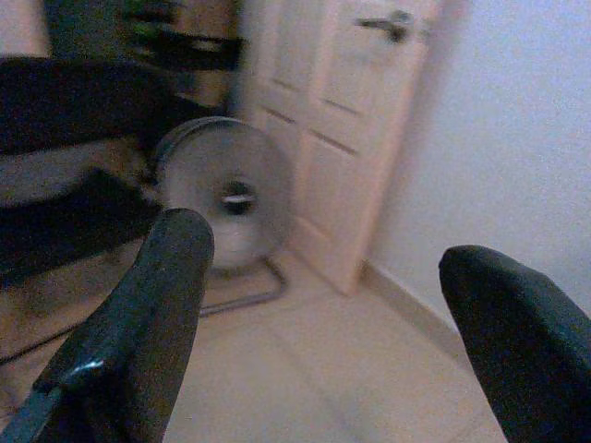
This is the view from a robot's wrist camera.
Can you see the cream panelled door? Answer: yes
